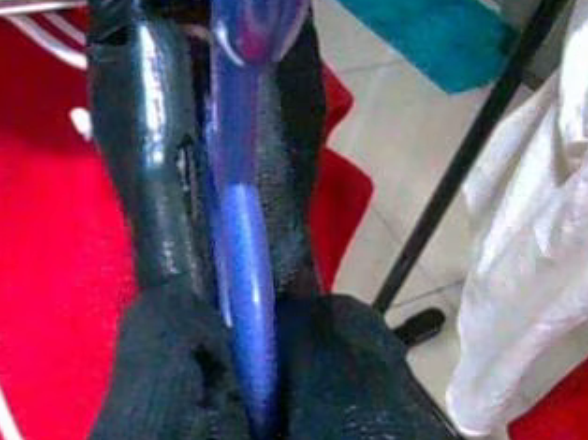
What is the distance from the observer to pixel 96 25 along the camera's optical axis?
0.126m

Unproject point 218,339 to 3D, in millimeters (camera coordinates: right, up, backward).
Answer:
(-8, -12, -73)

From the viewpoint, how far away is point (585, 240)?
644mm

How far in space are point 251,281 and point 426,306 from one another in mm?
1141

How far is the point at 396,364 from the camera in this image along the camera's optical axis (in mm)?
74

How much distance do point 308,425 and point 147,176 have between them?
0.162 ft

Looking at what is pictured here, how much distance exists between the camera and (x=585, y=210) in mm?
657

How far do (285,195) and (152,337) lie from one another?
0.125 ft

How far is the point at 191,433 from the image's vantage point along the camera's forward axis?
62mm

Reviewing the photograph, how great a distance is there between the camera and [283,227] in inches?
3.90

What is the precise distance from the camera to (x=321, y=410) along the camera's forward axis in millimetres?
67

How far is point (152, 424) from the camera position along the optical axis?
0.062 meters

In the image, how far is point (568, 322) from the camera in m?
0.649

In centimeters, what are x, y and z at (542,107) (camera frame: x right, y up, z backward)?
(23.9, 10.9, -78.1)

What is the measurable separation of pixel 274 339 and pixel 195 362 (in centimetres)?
1.1

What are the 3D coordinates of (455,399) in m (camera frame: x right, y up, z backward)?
(0.169, -0.193, -0.826)

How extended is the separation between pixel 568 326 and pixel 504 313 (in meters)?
0.107
